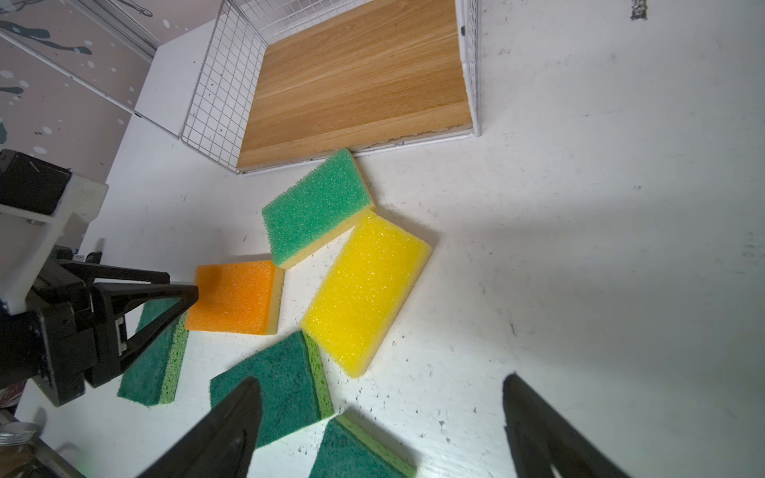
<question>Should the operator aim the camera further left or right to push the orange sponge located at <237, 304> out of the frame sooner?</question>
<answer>right</answer>
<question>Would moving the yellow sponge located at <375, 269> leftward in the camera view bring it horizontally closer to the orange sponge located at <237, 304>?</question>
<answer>yes</answer>
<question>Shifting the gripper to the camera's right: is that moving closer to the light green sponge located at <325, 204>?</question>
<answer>no</answer>
